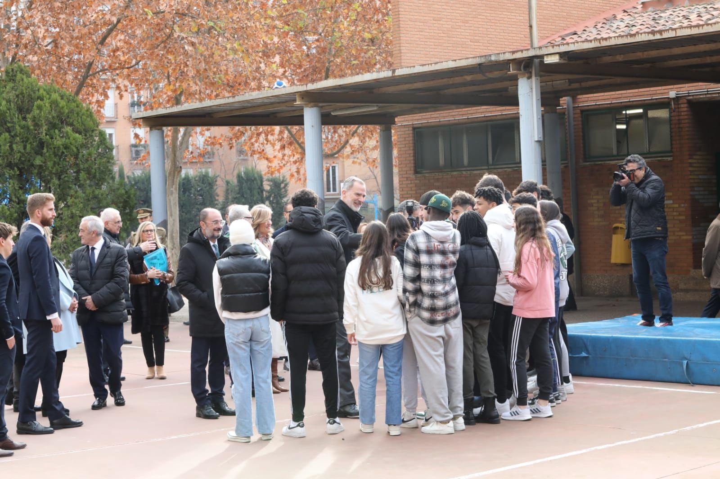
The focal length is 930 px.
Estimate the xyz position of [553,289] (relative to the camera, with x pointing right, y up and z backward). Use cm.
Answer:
(163, -42, -785)

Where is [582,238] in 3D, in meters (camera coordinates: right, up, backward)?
(4.66, 0.02, -19.48)

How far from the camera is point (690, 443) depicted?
6.81 metres

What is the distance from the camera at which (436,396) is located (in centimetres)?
734

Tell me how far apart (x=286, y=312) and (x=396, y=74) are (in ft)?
22.8

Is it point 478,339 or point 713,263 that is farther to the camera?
point 713,263

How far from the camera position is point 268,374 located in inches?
289

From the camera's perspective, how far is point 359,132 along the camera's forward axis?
35.2m

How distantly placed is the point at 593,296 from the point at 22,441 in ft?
45.3

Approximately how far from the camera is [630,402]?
335 inches

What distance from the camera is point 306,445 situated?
712 centimetres

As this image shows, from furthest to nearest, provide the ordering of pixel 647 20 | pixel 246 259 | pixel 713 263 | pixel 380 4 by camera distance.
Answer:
1. pixel 380 4
2. pixel 647 20
3. pixel 713 263
4. pixel 246 259

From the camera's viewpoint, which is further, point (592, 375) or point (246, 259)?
point (592, 375)

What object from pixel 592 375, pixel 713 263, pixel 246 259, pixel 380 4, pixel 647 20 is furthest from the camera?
pixel 380 4

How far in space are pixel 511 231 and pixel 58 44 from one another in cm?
1834

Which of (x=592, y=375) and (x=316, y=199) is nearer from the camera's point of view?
(x=316, y=199)

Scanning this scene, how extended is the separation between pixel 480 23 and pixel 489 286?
1570 centimetres

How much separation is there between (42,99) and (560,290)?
10.9 meters

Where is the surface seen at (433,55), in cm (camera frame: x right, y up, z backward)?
(169, 428, -2159)

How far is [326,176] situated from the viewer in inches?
2453

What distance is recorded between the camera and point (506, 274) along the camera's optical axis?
25.5 feet

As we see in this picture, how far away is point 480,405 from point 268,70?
78.0 feet

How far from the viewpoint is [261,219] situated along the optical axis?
940cm
